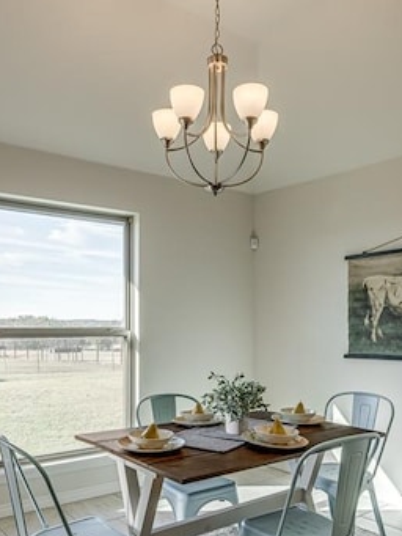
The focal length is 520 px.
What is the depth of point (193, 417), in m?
2.870
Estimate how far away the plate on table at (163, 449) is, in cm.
230.9
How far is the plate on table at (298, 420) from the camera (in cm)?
285.4
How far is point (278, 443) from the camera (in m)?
2.365
